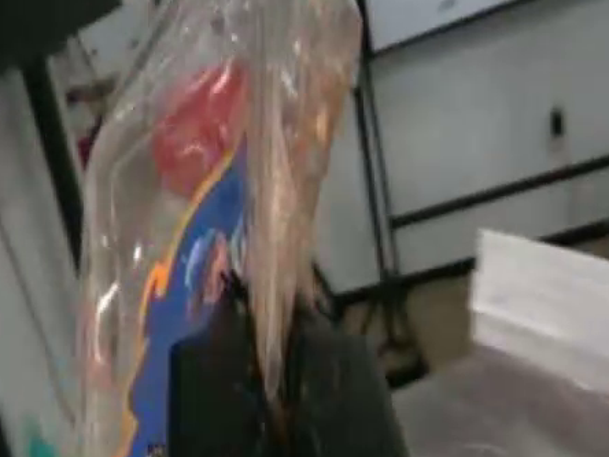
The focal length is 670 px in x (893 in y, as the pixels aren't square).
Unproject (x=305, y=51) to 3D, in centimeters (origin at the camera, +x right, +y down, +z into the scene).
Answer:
(0.0, -2.6, 13.9)

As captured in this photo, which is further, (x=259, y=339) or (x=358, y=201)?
(x=358, y=201)

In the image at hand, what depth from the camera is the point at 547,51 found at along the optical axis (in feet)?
9.682

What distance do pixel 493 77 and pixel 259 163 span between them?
296.0cm

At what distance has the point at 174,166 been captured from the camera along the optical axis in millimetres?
161

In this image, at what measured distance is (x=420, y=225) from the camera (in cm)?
301.8

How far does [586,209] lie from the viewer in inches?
118.31

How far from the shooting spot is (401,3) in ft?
8.778

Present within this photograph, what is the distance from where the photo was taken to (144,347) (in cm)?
15.5

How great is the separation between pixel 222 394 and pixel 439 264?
3.012 m

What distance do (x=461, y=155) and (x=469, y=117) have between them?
124 millimetres

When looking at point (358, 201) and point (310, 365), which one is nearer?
point (310, 365)

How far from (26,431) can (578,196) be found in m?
2.533

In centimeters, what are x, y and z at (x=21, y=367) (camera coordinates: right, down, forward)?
(-48.1, 17.5, 106.9)

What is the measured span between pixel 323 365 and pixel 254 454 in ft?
0.081

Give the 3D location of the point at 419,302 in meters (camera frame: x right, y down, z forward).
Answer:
(0.457, 0.234, 2.819)

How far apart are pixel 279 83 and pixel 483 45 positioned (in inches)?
115.12

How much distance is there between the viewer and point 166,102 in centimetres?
16.5

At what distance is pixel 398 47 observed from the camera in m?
2.719

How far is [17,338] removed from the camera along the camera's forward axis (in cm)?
107.0
